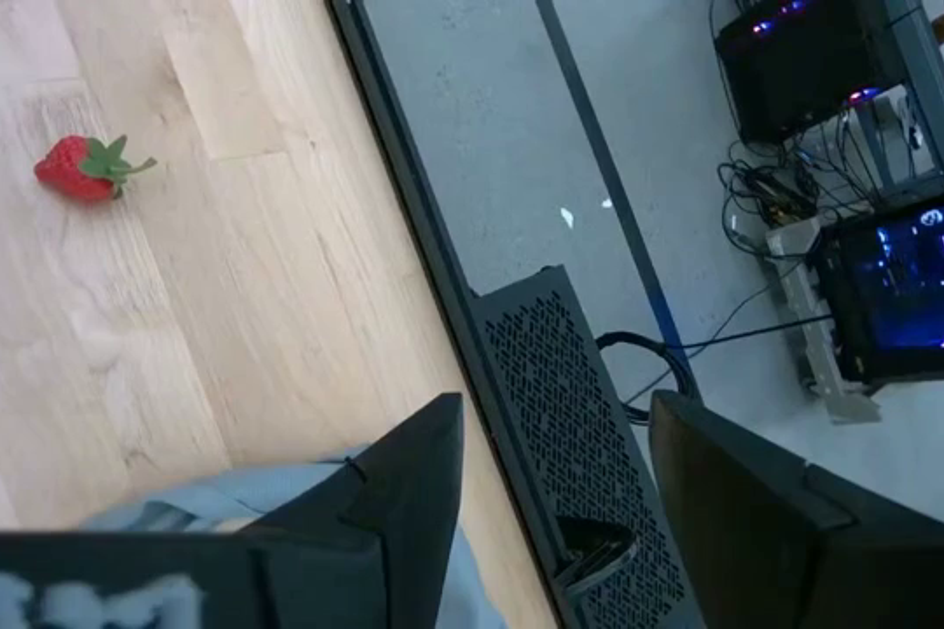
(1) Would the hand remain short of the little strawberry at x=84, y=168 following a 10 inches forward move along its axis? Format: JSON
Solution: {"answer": false}
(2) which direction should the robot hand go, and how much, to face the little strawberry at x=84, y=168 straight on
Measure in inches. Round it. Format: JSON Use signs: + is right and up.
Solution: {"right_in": -9, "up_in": 1}
